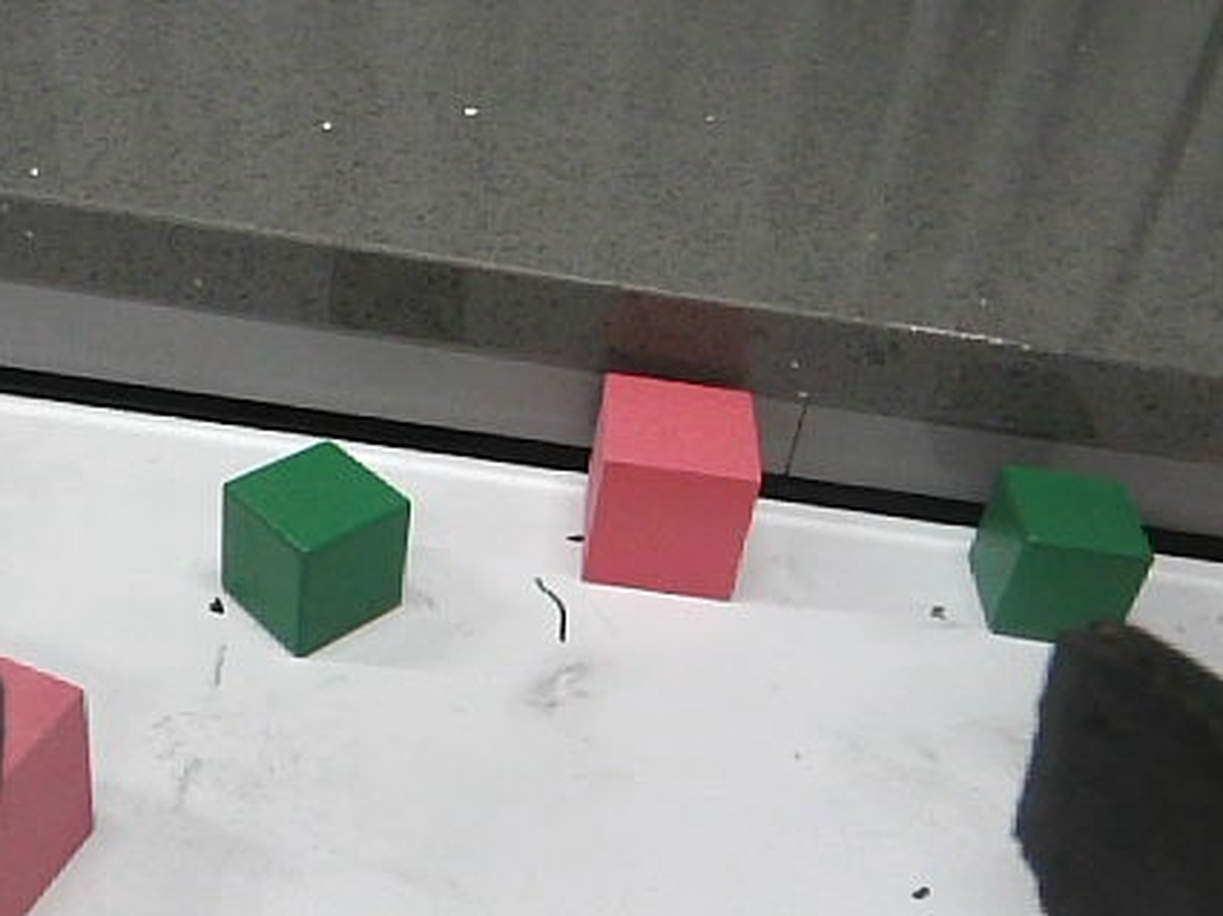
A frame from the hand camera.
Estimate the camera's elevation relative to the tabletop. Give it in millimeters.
358

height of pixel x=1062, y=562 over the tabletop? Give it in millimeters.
40

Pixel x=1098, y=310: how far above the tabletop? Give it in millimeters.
92

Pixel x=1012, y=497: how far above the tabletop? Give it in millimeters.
47

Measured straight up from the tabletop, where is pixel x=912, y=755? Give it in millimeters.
0

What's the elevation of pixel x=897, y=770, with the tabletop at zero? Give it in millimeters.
0

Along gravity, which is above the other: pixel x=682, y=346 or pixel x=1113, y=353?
pixel x=1113, y=353

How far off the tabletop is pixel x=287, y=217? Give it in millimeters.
94

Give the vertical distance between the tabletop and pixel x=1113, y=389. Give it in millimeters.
78

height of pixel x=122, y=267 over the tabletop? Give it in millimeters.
67

